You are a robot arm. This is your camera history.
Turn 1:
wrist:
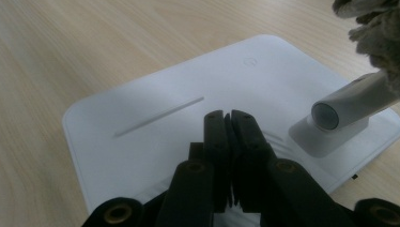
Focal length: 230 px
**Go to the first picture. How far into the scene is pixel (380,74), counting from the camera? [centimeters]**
About 8.1 centimeters.

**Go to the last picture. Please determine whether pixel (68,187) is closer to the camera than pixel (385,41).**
No.

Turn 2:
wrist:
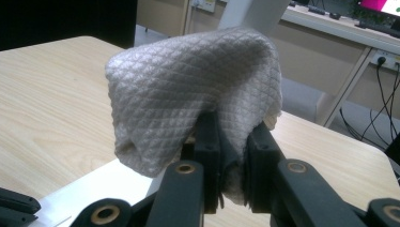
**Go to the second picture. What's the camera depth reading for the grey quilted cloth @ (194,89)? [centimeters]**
About 8.7 centimeters.

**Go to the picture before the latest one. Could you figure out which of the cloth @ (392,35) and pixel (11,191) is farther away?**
Pixel (11,191).

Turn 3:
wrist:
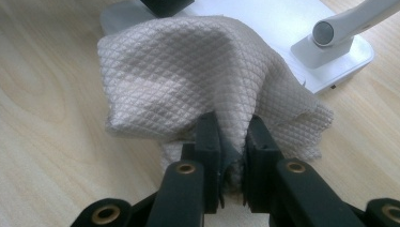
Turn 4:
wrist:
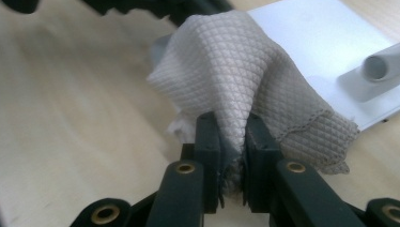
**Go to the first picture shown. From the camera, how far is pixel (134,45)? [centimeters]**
About 20.3 centimeters.

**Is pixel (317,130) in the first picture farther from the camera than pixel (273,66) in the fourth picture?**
Yes.

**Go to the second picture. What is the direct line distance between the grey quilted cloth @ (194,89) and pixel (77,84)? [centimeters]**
About 43.9 centimeters.

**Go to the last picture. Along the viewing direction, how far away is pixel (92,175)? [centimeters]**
About 13.1 centimeters.

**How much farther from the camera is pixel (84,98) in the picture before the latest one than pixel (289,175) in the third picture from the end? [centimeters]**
7.3 centimeters.

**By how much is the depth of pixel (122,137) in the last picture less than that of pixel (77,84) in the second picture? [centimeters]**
31.2 centimeters.

